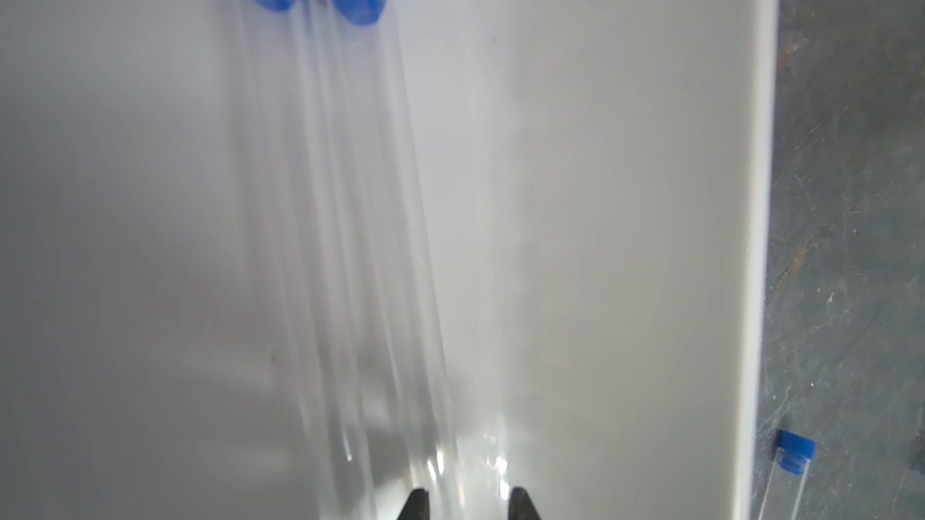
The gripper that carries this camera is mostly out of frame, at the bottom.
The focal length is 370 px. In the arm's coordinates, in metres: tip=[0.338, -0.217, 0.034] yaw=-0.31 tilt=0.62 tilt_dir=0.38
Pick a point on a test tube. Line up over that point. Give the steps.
Test tube: pixel (795, 451)
Spot straight below the gripper: (438, 478)
Offset right in the image: about 0.222 m
Offset up in the image: about -0.041 m, ignoring height (the point only appears above the landing spot because of the viewpoint)
Image right, in the arm's axes = (cos(yaw), sin(yaw)) = (cos(-0.31), sin(-0.31)) = (0.952, -0.305)
Image up, in the arm's axes = (-sin(yaw), cos(yaw)) = (0.305, 0.952)
Move = offset right * image right + offset up * image up = 0.222 * (0.952, -0.305) + (-0.041) * (0.305, 0.952) = (0.199, -0.107) m
Goal = tip + move = (0.338, -0.217) + (0.199, -0.107) = (0.537, -0.324) m
Length of the move = sqrt(0.199^2 + (-0.107)^2) = 0.226 m
Lined up before moving (within 0.02 m)? 0.226 >= 0.02, so no
